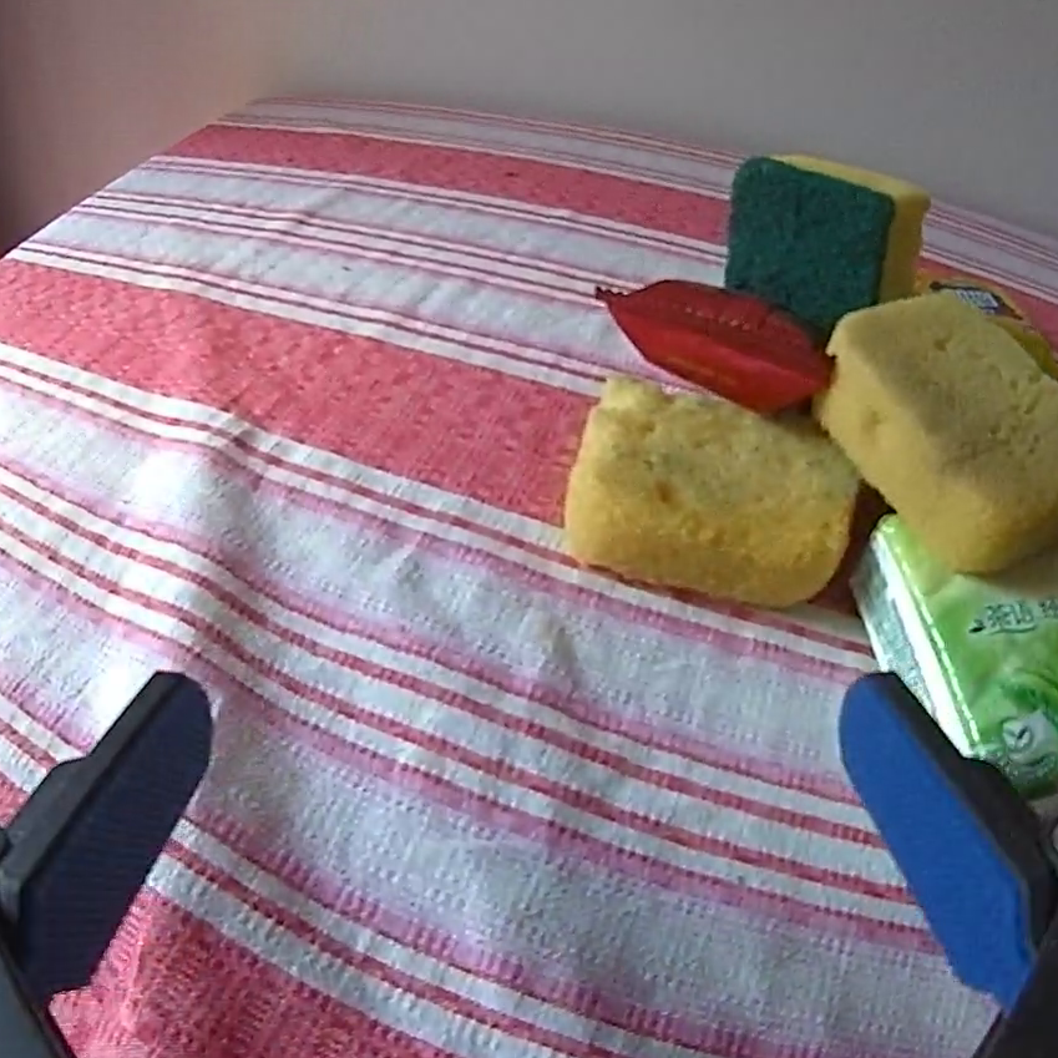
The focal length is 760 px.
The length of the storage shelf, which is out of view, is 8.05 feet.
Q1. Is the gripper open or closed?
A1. The gripper is open, with its two jaws held well apart.

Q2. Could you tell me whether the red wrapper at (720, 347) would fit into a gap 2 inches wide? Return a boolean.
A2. True

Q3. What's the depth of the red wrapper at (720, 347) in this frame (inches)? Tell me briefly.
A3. Approximately 7 inches.

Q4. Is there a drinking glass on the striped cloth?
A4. No, there is no drinking glass in view on the striped cloth.

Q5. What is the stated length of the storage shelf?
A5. 8.05 feet

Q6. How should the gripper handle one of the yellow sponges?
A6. It should grasp the sponge gently by its opposite sides, as it is soft and compresses easily.

